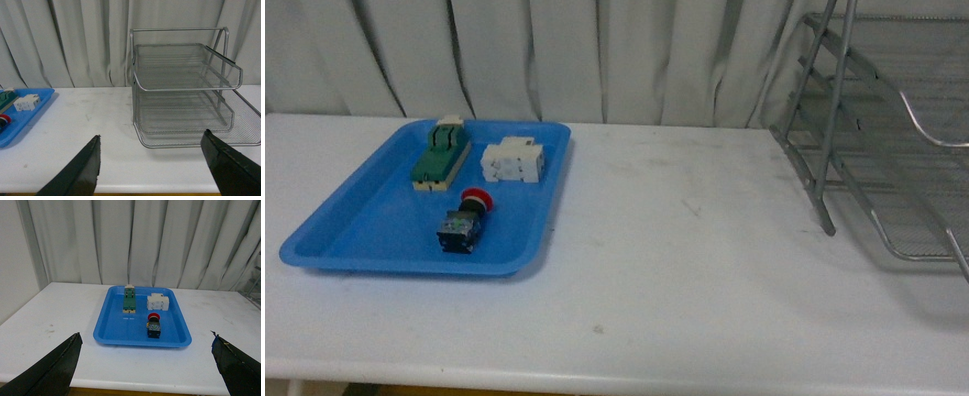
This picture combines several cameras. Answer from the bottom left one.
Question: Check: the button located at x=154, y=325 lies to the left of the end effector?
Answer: No.

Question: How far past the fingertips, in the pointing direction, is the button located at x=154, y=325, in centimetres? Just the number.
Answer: 28.8

